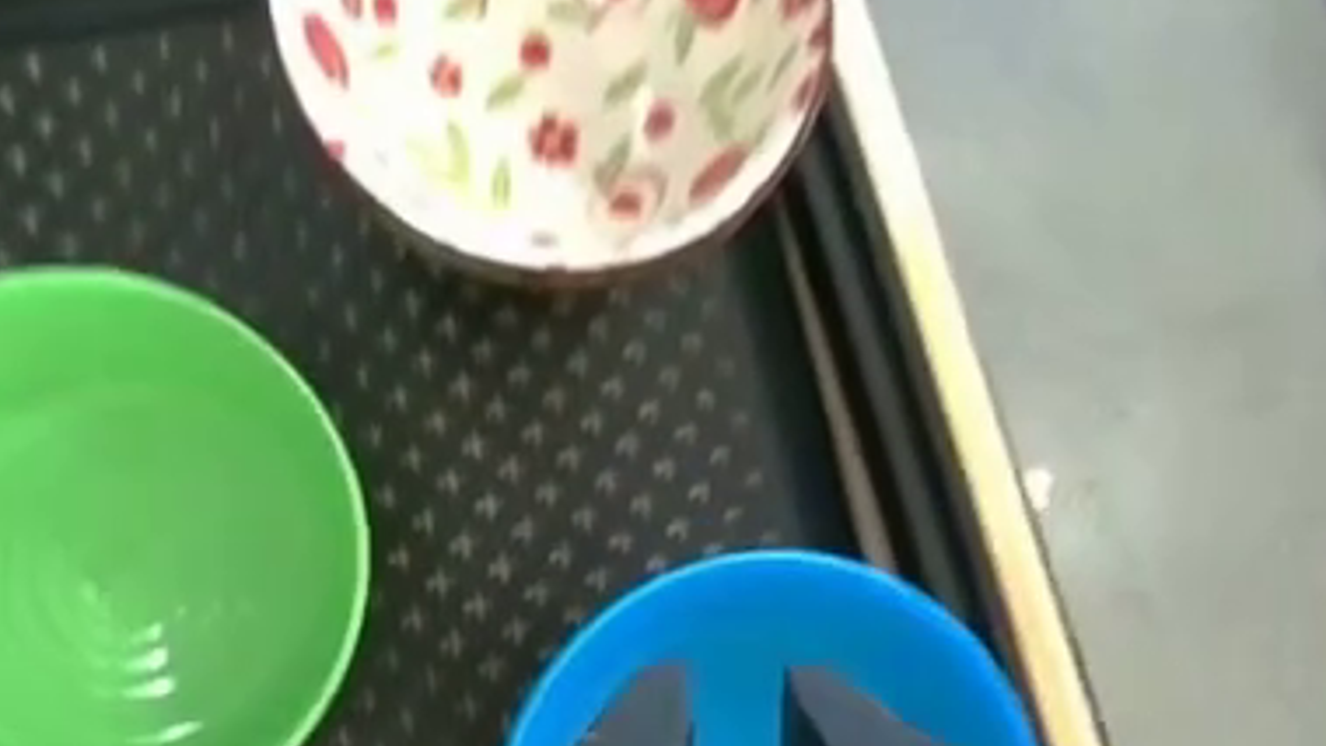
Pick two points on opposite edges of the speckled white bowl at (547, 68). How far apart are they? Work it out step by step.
True span ≈ 11.0 cm
Opposite edges: (295, 94), (820, 94)
Span in the image = 820 - 295 = 525 px
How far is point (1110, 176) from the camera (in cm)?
127.9
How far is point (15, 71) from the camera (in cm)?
28.8
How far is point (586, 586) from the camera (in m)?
0.297
